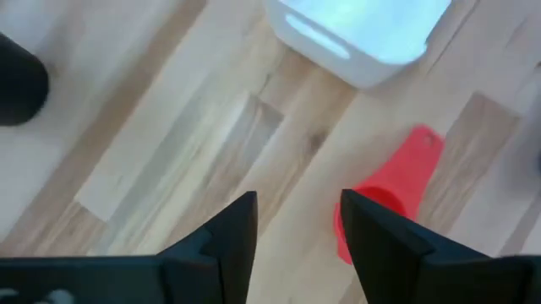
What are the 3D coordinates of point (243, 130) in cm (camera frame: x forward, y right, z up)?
(27.9, -2.9, 2.5)

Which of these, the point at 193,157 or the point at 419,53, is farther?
the point at 193,157

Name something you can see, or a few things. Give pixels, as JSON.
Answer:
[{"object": "red cup", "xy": [389, 202]}]

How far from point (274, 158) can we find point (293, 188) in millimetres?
36

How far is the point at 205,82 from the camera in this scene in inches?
11.23

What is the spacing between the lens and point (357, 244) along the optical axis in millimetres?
89

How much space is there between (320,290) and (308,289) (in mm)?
11

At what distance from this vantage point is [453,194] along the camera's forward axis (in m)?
0.26

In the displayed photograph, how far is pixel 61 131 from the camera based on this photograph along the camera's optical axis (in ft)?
0.94

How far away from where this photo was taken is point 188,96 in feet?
0.94

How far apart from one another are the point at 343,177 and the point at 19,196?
33.4 cm

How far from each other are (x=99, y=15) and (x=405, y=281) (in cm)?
37.1

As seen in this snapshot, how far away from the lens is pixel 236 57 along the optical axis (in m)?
0.29

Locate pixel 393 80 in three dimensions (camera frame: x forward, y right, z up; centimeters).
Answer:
(27.6, 12.2, 7.5)

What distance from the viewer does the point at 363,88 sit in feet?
0.85

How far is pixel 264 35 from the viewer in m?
0.28

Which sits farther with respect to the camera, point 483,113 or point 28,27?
point 28,27

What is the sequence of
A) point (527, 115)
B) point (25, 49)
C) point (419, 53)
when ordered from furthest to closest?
1. point (25, 49)
2. point (527, 115)
3. point (419, 53)
